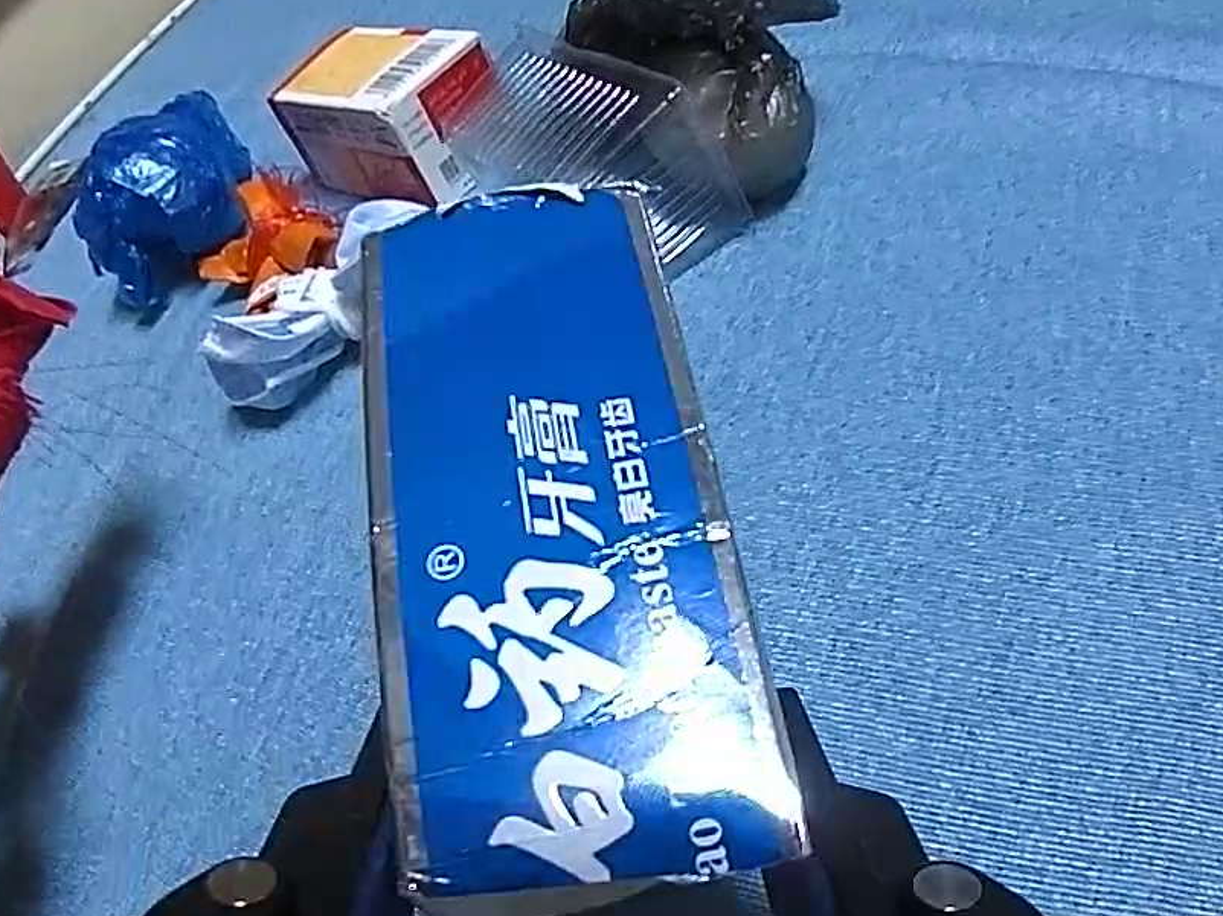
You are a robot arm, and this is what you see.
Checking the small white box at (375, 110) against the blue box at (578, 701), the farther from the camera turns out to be the small white box.
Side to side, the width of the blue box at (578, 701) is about 39 mm.
